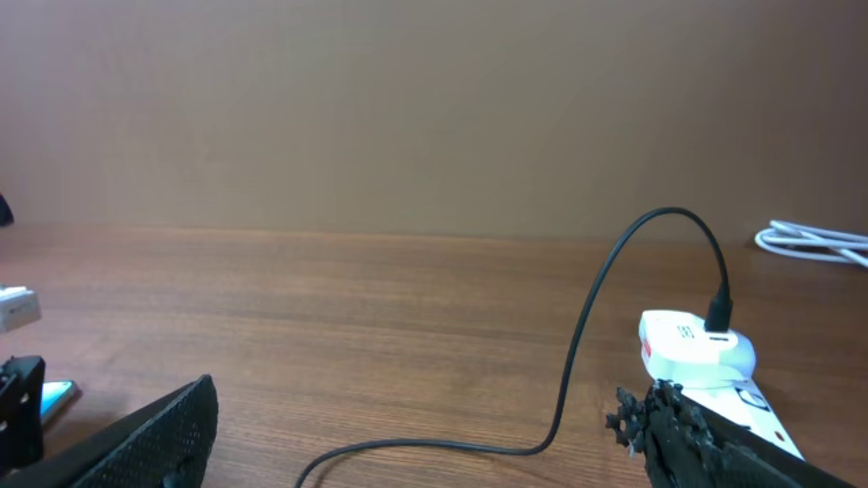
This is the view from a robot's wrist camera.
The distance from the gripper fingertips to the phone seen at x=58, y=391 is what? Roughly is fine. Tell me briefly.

roughly 42 cm

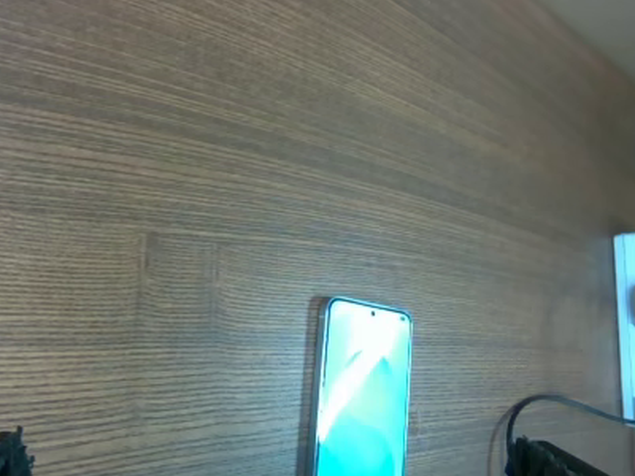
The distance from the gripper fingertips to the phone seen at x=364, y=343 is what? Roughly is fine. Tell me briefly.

roughly 20 cm

